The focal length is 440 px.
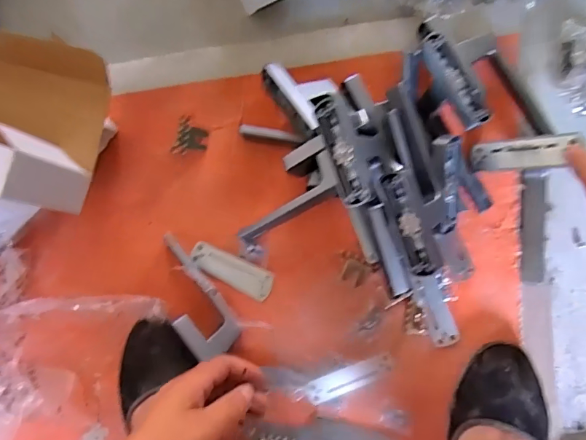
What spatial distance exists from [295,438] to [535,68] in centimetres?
48.0

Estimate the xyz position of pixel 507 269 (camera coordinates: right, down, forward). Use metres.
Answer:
(0.230, 0.053, 0.469)

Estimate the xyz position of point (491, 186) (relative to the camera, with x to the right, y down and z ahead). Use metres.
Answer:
(0.213, -0.035, 0.468)

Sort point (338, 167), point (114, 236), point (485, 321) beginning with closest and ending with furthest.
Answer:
point (338, 167)
point (485, 321)
point (114, 236)

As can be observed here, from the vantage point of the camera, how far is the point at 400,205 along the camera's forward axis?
406 mm

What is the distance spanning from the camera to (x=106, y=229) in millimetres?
509

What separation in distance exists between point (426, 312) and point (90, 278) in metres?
0.394

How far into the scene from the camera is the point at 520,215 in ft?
1.533

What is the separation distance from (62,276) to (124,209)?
0.117m

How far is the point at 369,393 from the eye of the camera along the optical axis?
47.1cm

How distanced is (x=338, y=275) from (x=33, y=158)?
310 mm

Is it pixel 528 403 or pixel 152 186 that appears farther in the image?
pixel 152 186

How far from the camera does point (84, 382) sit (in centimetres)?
50.6

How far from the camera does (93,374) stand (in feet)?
1.660

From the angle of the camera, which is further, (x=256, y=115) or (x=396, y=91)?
(x=256, y=115)

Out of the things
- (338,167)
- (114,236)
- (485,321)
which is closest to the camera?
(338,167)

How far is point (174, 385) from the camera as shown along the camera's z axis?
33.5 cm

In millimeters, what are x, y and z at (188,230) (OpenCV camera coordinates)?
(-120, 12, 499)

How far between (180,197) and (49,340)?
0.238 m

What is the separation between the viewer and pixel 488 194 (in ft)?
1.525

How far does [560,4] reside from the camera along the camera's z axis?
0.453 m

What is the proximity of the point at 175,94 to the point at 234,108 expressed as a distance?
6.8 cm
